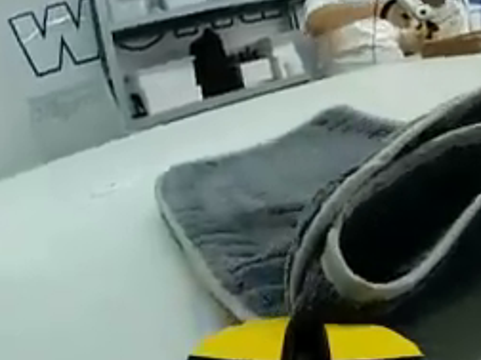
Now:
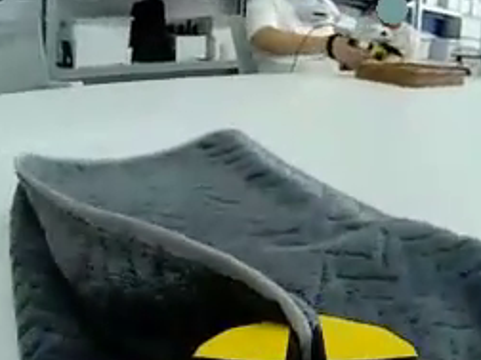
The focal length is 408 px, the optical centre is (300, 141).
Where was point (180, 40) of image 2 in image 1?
[244, 68]
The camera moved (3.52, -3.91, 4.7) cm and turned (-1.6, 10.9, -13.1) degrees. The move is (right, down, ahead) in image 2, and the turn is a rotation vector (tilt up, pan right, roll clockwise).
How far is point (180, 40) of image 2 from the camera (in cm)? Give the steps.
Same point in image 1: (244, 68)
Lens distortion: too large to triangulate
Depth ≈ 251.8 cm
